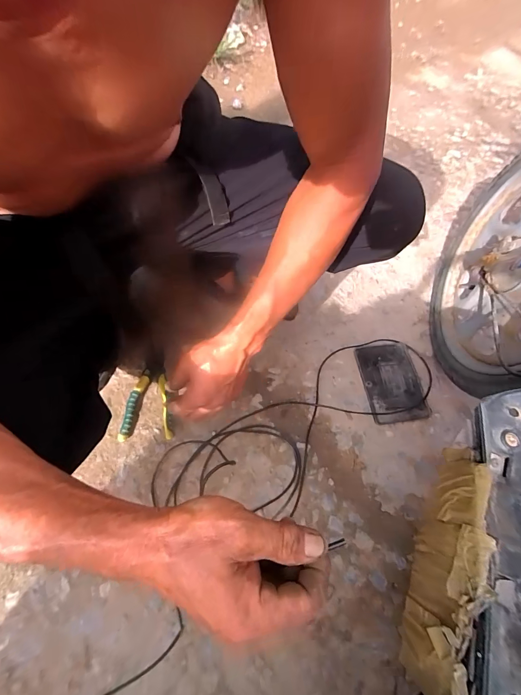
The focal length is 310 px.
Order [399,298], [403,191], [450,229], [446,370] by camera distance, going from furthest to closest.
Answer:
[450,229] → [399,298] → [446,370] → [403,191]

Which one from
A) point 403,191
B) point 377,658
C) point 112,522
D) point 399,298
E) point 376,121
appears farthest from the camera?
point 399,298

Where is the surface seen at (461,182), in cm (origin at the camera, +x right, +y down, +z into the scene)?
(65.0, -53.3, 101.5)

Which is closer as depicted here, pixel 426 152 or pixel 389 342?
pixel 389 342

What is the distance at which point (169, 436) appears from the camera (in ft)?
1.899

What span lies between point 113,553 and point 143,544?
0.058ft

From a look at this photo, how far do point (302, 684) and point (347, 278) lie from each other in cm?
75.9

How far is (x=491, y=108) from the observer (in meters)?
1.251

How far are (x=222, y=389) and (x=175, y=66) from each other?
31.0cm

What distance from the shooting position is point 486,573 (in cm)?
24.2

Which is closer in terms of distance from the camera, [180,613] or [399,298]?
[180,613]

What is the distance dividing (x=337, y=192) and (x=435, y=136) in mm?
1096

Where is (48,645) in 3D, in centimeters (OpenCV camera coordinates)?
(-30.6, 43.1, 45.4)

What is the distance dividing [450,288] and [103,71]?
0.735 metres

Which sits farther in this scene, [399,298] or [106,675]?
[399,298]

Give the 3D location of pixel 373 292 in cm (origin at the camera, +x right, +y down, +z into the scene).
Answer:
(27.9, -13.5, 78.0)

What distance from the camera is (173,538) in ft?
0.670

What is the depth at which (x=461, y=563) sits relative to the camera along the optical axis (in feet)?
0.856

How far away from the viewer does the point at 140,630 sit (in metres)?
0.465

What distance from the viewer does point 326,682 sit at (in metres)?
0.459

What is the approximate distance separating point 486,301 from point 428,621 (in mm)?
540

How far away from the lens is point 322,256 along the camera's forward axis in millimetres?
361

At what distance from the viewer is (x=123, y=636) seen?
46.1 cm
